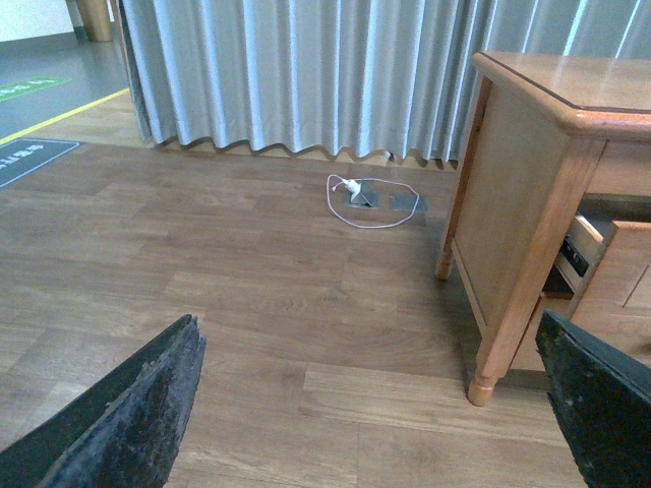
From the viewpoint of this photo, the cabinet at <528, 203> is 52.4 centimetres away.
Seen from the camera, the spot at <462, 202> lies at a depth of 87.0 centimetres.
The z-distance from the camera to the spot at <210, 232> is 113.9 centimetres.
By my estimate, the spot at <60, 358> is 77.5 centimetres from the camera.
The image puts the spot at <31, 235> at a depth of 108.9 centimetres.
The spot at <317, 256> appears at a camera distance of 108.0 centimetres.
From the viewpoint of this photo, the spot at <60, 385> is 72.4 centimetres away.
